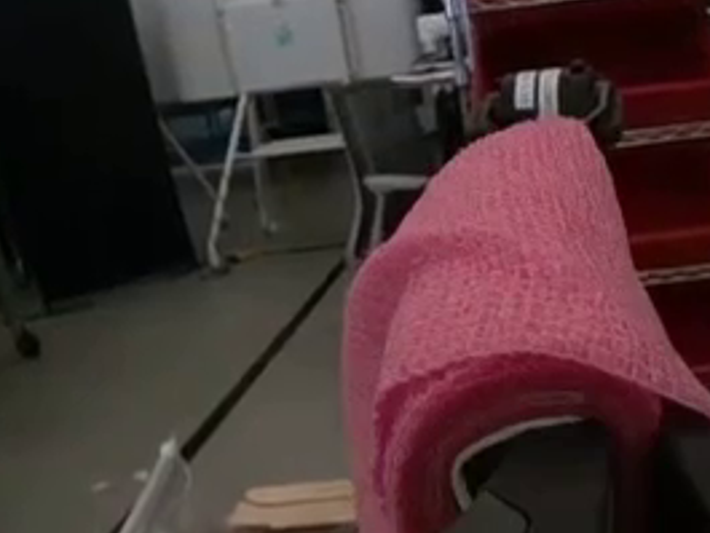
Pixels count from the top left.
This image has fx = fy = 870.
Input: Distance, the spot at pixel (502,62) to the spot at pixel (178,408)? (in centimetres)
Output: 191.8 centimetres.
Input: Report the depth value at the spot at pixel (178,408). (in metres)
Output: 3.306 metres.
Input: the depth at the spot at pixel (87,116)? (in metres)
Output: 4.613 metres.
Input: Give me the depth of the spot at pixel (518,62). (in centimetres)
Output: 194.1 centimetres.
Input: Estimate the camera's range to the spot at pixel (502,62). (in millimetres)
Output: 1948 millimetres.
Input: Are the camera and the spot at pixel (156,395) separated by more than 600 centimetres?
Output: No.
